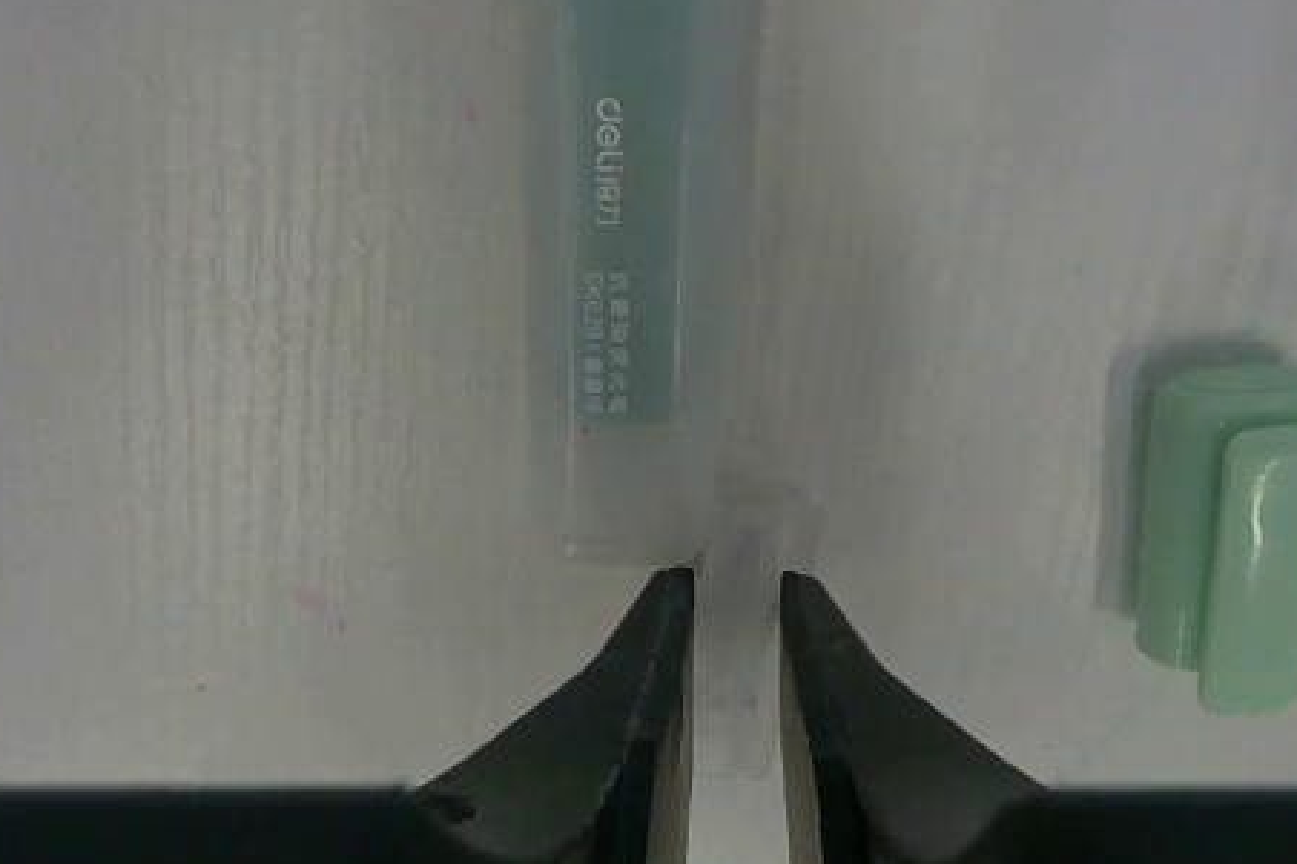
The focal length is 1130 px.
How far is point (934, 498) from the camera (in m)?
0.153
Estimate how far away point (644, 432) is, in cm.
14.3
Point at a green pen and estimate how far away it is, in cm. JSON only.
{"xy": [638, 156], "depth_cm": 12.6}
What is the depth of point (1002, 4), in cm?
13.2
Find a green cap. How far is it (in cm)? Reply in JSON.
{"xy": [1243, 434], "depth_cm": 13.8}
